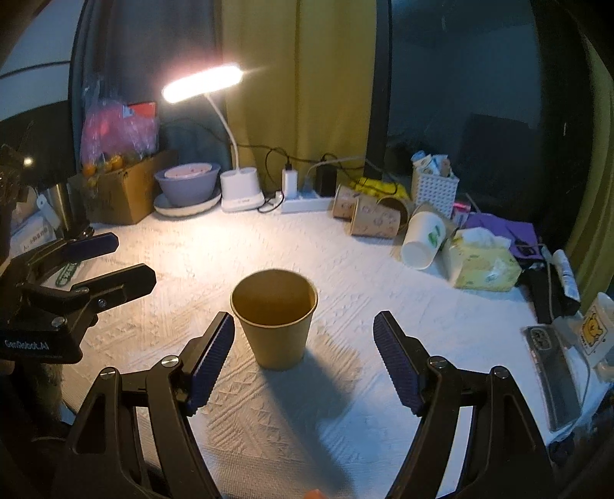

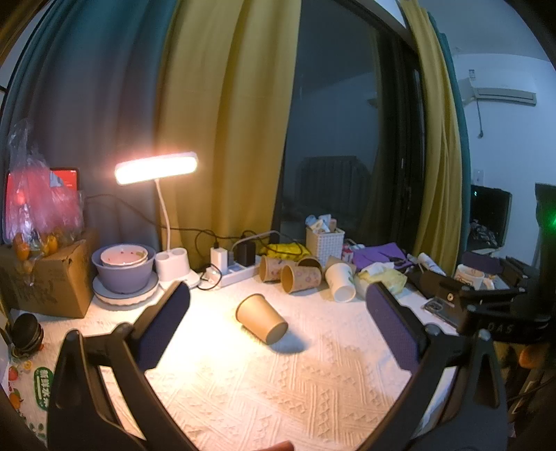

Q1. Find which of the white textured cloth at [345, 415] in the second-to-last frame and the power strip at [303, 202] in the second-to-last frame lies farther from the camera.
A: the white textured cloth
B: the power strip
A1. B

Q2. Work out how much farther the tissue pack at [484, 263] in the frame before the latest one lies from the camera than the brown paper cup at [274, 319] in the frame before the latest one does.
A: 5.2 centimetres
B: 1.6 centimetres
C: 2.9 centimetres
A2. A

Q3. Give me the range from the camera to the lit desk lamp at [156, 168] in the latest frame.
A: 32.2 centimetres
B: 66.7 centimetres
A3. A

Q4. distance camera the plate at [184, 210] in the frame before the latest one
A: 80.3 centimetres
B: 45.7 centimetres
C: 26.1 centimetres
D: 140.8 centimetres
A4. B

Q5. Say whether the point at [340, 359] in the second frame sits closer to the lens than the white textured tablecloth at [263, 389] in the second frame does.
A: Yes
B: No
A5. B

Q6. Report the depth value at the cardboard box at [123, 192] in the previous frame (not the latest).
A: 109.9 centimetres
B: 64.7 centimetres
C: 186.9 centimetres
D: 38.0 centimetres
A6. D

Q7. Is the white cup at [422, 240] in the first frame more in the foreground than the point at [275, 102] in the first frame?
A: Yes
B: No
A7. A

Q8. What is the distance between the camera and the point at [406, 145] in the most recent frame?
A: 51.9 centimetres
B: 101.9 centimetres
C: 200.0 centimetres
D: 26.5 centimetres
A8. B

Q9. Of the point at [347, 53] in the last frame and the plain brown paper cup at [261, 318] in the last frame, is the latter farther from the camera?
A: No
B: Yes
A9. A

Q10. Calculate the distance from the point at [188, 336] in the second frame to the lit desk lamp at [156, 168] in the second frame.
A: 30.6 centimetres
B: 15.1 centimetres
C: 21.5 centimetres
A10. A

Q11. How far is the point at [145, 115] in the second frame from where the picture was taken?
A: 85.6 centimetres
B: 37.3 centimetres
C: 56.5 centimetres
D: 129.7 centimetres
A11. B

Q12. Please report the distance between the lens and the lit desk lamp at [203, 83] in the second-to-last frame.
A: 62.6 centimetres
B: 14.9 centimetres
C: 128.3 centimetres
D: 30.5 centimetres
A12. D

